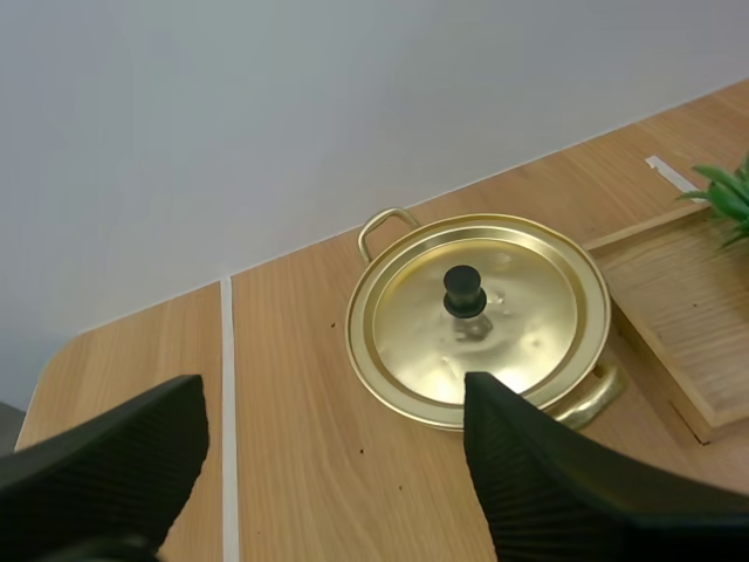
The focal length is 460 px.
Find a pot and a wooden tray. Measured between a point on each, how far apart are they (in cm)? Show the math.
Pot: pixel (497, 295), depth ~ 29.7 cm
Wooden tray: pixel (680, 289), depth ~ 33.4 cm
Difference across the image ~ 14.5 cm
Depth difference = 33.4 - 29.7 = 3.7 cm
Total distance = sqrt(difference across the image**2 + depth difference**2) = sqrt(14.5**2 + 3.7**2) = 15.0 cm
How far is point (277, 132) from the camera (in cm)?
39.2
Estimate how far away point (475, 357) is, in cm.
27.4
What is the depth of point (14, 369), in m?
0.51
